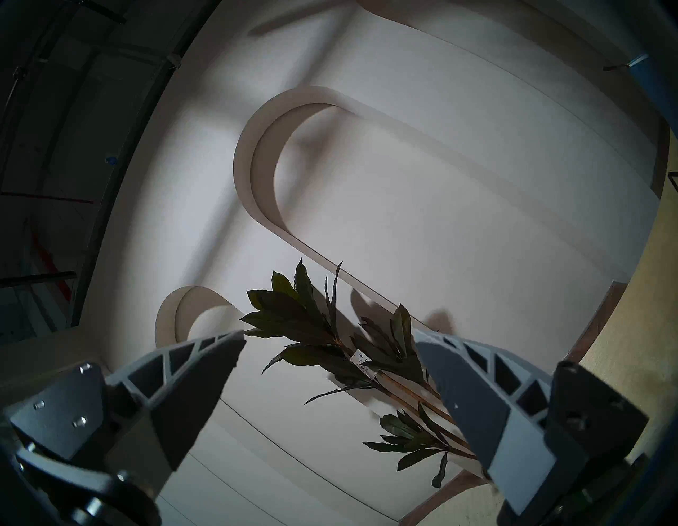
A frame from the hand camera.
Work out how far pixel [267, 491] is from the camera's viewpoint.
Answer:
146.8cm
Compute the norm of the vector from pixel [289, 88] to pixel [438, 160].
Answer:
88.3cm
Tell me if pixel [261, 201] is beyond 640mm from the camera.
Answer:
Yes
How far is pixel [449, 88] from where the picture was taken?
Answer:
110.4cm
